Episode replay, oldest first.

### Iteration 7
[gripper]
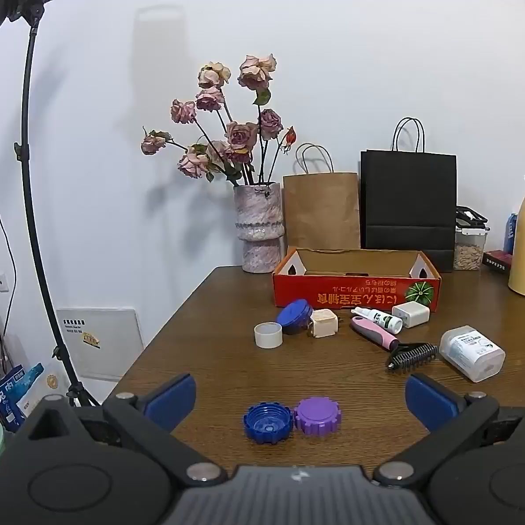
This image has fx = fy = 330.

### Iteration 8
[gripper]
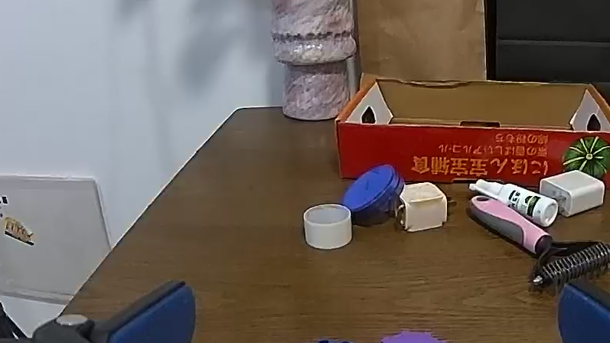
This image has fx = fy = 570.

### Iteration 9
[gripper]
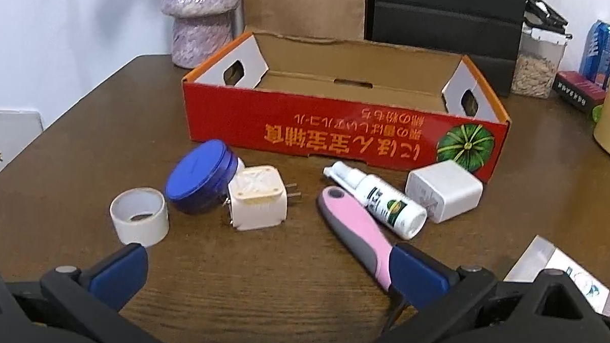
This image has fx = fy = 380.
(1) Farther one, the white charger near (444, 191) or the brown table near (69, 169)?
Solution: brown table
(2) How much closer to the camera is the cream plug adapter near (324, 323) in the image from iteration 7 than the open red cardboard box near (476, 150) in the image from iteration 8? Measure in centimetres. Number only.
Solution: 9.2
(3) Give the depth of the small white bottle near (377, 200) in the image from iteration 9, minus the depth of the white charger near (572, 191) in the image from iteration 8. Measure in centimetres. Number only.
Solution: -26.3
